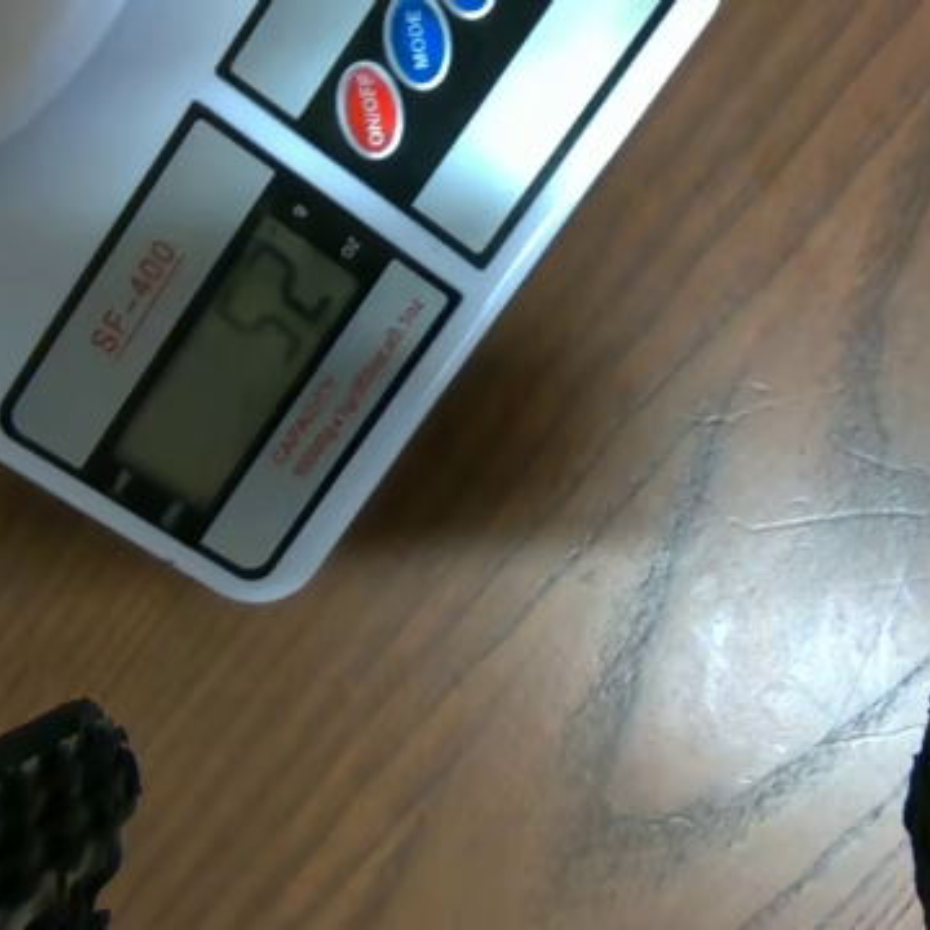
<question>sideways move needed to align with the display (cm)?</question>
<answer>left: 4.5 centimeters</answer>
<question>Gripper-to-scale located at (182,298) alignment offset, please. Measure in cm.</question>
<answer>left: 6.1 centimeters / up: 3.4 centimeters</answer>
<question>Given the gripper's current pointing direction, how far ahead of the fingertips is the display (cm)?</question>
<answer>about 7.7 centimeters</answer>
